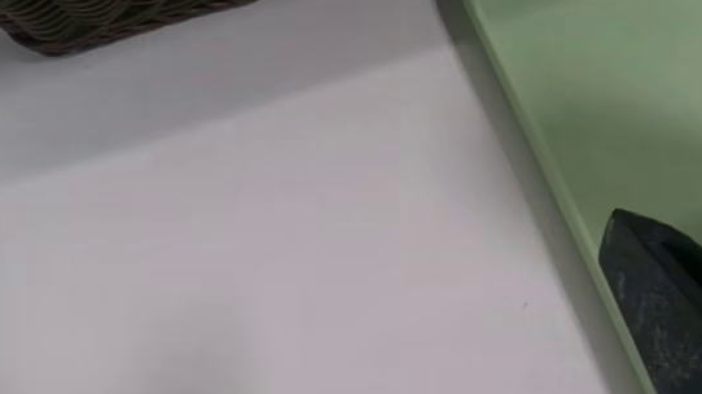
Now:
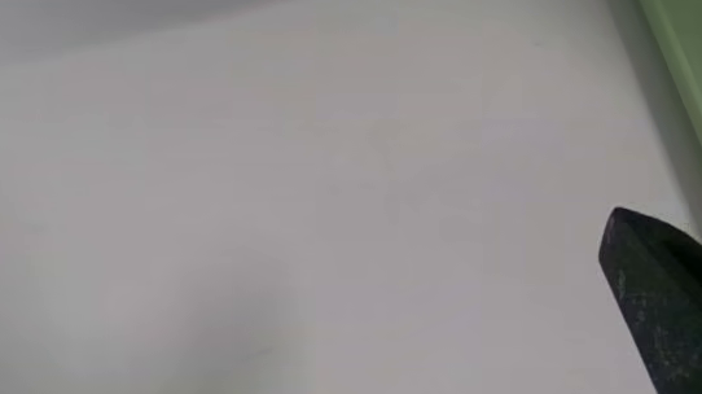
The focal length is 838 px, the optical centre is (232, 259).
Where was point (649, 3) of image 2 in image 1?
[523, 119]
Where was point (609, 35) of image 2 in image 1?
[491, 149]
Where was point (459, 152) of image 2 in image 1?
[359, 268]
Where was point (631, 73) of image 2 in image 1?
[513, 184]
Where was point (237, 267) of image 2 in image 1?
[155, 393]
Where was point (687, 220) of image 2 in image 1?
[572, 323]
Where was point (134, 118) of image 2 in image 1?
[50, 251]
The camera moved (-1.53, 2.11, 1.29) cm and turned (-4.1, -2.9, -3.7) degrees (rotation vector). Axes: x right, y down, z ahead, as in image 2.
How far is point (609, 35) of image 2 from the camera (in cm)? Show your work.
Same point in image 1: (491, 149)
Lens distortion: small
Corrected for the turn = (491, 149) rotated by (4.1, 2.9, 3.7) degrees = (550, 104)
Disparity in y = 104 - 35 = 69 px
Pixels from centre = 104 - 259 = -155 px
Depth = (focal length * move down - pixels from centre * move ahead) / disparity = (838 * 2.11 - (-155) * 1.29) / 69 = (1768.18 - (-199.95)) / 69 = 1968.13 / 69 = 28.5 cm
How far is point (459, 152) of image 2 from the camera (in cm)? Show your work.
Same point in image 1: (359, 268)
Lens distortion: small
Corrected for the turn = (359, 268) rotated by (4.1, 2.9, 3.7) degrees = (404, 217)
Disparity in y = 217 - 152 = 65 px
Pixels from centre = 217 - 259 = -42 px
Depth = (focal length * move down - pixels from centre * move ahead) / disparity = (838 * 2.11 - (-42) * 1.29) / 65 = (1768.18 - (-54.18)) / 65 = 1822.36 / 65 = 28.0 cm
